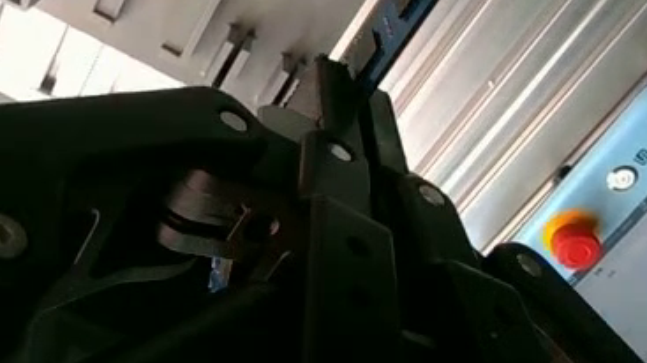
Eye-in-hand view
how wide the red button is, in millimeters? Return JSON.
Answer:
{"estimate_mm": 29}
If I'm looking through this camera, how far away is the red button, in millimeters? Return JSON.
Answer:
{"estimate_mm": 429}
